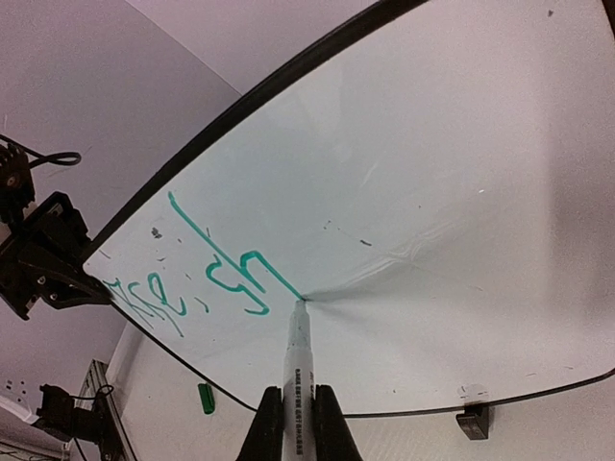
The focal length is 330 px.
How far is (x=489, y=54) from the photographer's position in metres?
0.07

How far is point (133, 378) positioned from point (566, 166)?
663 millimetres

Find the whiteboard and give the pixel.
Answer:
(452, 192)

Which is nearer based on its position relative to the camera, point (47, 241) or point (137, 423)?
point (47, 241)

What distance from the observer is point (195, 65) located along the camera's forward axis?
0.71 meters

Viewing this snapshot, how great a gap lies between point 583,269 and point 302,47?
588 mm

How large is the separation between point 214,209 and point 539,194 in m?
0.12

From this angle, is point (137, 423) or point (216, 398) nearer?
point (216, 398)

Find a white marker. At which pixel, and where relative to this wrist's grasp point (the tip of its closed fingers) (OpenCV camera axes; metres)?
[299,369], offset (-0.002, -0.008, 0.003)

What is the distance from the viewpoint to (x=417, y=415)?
0.20 metres

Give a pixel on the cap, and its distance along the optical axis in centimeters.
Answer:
(207, 398), 35.8 centimeters

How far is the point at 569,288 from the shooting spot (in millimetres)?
101

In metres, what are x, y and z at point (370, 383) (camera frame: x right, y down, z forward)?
(0.043, 0.091, 0.182)

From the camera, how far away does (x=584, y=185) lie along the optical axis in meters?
0.08

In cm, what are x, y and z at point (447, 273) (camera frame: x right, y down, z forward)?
(5.5, 1.5, 11.5)

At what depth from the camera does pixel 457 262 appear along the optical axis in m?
0.11

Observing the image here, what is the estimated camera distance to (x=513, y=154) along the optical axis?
80 mm

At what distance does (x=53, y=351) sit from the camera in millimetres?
565

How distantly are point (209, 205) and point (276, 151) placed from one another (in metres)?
0.04

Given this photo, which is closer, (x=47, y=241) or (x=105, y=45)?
(x=47, y=241)
